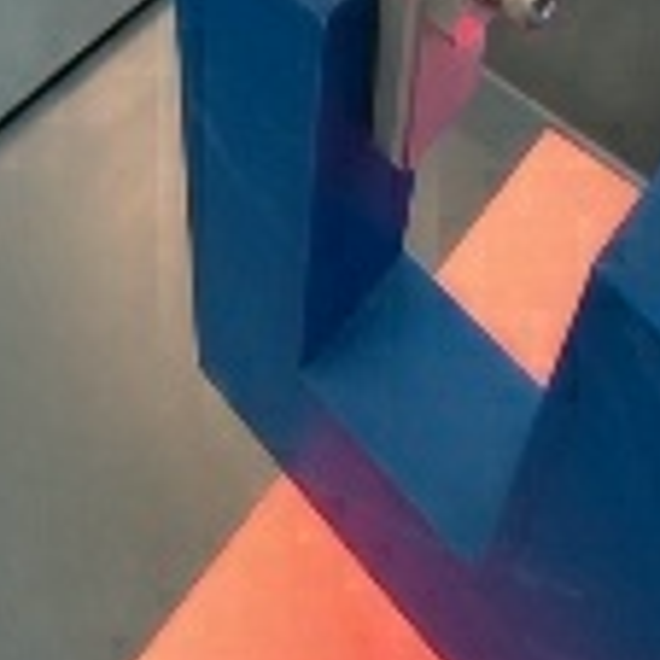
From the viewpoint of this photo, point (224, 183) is 6.2 in away.
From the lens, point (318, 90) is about 5.0 in away.
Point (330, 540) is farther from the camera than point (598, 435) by 5.9 in.
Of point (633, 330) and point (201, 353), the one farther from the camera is point (201, 353).
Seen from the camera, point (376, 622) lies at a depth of 10.2 in.
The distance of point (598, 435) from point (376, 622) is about 5.9 in.
